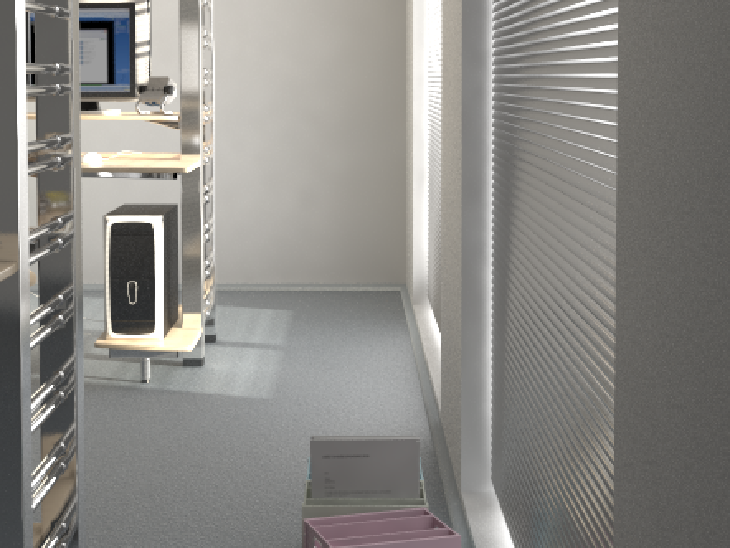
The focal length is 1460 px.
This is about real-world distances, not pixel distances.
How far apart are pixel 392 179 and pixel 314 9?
2.92ft

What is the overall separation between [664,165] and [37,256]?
164cm

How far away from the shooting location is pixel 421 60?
6128 mm

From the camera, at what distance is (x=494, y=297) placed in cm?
336

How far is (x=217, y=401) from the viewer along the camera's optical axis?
4.66 m

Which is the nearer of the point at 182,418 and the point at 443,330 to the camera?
the point at 443,330

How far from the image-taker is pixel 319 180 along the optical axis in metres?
6.99

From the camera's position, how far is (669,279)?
117 centimetres

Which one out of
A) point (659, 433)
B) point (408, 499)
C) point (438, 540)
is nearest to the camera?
point (659, 433)

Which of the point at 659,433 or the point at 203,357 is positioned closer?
the point at 659,433

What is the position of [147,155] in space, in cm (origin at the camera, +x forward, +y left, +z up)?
(539, 80, 44)

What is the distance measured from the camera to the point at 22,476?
239cm

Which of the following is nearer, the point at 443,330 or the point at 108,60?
the point at 443,330

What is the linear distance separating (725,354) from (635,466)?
350 millimetres

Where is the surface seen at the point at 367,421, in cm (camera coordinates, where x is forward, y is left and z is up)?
(440, -1, -44)

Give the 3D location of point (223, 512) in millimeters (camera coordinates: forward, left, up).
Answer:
(3499, 333, -560)

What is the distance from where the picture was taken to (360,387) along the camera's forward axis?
488 centimetres

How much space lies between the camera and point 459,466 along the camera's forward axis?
352 cm

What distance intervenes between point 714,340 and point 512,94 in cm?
198

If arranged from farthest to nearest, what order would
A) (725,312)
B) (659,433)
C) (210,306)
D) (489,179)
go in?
(210,306) > (489,179) > (659,433) > (725,312)

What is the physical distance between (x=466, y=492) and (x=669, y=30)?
243 centimetres

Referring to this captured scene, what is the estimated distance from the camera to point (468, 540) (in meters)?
3.20

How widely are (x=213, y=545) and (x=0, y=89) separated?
1326 mm
